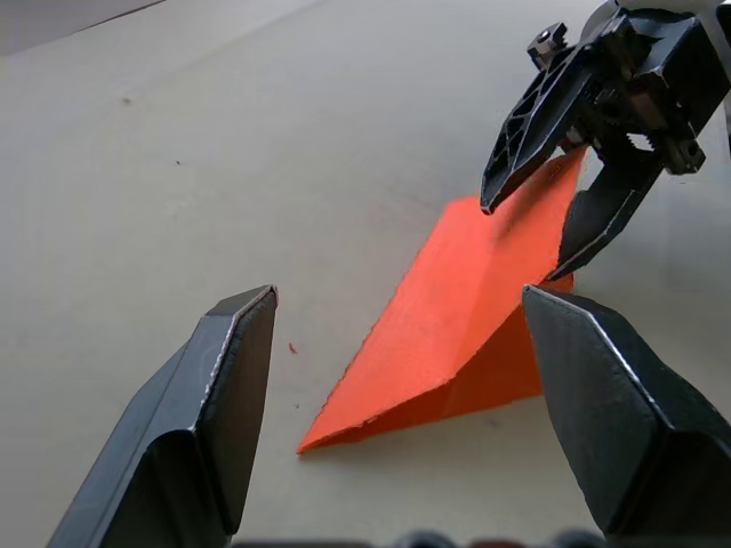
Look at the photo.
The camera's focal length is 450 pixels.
[request] Does the surface at (372, 153) or the paper at (457, 320) sit farther from the camera?
[reply] the surface at (372, 153)
[request] Does the surface at (391, 450) or the surface at (440, 320) sit farther from the camera?
[reply] the surface at (440, 320)
[request] Does the surface at (151, 271) or the surface at (561, 345) sit farther from the camera?
[reply] the surface at (151, 271)
